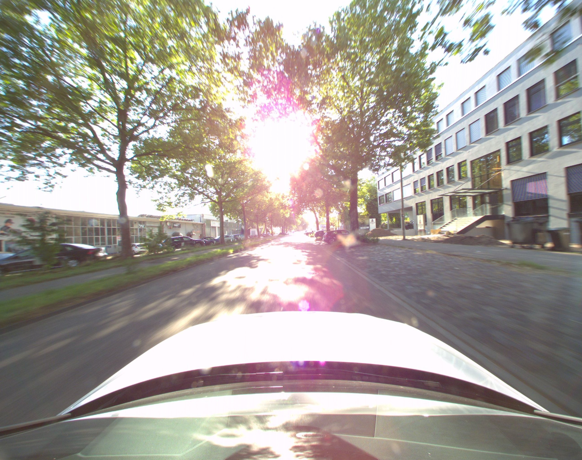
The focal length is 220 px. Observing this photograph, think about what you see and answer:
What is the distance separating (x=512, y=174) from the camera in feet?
59.1

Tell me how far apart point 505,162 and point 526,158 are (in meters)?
1.66

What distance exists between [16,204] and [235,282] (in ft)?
83.4

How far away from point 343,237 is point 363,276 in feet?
40.0

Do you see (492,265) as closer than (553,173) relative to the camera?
Yes

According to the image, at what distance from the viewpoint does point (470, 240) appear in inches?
503

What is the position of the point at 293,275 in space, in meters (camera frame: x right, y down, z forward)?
(-0.06, 1.56, 7.41)

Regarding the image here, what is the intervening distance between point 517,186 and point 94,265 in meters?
29.4

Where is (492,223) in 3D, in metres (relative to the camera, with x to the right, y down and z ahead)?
(18.71, -0.51, 20.64)

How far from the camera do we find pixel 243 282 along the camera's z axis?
6.59 meters

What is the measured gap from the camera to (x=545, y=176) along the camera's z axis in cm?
1566

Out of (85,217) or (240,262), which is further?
(85,217)

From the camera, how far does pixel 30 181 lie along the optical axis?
12106 millimetres

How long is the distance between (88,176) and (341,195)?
2459 cm

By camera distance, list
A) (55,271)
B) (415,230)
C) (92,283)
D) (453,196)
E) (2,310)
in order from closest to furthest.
(2,310) < (92,283) < (55,271) < (453,196) < (415,230)

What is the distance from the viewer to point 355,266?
861 cm

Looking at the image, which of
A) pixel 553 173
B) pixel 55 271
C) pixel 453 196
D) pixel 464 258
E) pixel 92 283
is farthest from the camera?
pixel 453 196

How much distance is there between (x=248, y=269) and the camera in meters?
8.82

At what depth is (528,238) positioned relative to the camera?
9.50 meters

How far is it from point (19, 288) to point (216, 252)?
8.98 meters

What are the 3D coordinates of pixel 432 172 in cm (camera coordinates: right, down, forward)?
(1791, -729, 2847)

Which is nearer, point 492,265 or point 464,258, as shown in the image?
point 492,265

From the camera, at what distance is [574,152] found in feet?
45.7
